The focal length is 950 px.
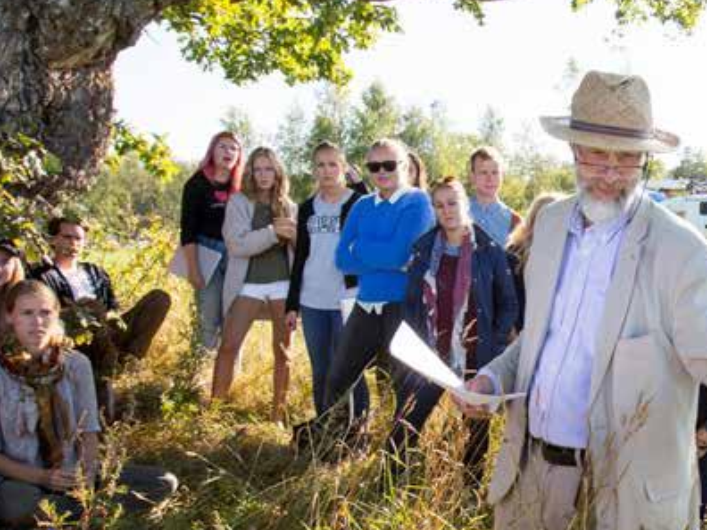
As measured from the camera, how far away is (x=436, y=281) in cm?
529

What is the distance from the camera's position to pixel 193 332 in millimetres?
6868

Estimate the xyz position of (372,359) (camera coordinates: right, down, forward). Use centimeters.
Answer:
(11, 56, 561)

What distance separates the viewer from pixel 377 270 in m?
5.65

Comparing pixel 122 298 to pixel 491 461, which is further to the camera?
pixel 122 298

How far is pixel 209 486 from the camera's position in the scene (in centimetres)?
489

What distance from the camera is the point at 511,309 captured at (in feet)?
17.2

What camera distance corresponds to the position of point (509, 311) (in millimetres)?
5241

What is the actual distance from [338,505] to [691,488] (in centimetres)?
164

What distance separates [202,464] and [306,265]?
5.13 feet

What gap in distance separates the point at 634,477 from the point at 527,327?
1.85 feet

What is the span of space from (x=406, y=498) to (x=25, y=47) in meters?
4.17

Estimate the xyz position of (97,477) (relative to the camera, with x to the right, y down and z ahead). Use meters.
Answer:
(-1.29, 1.07, 4.91)

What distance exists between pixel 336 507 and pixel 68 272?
9.37ft

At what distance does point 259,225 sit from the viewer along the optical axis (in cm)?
683

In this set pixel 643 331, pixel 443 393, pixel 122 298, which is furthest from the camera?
pixel 122 298

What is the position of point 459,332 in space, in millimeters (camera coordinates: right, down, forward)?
(577, 368, 5144)

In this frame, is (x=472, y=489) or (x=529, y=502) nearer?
(x=529, y=502)

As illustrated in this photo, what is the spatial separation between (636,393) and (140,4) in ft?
18.1

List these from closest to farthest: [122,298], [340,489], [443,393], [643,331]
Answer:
[643,331] → [340,489] → [443,393] → [122,298]

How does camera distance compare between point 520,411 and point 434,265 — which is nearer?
point 520,411

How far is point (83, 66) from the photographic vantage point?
22.8ft

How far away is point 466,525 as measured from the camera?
13.2 feet
